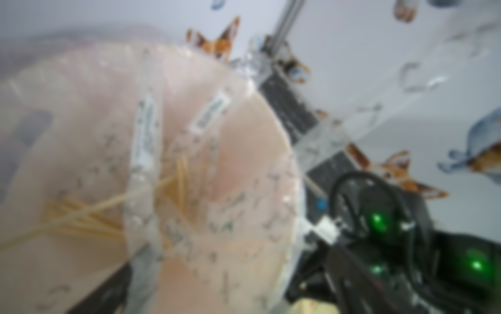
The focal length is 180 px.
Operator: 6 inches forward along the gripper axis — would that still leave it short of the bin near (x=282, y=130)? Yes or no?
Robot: No
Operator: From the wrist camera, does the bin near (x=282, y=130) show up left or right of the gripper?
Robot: Right
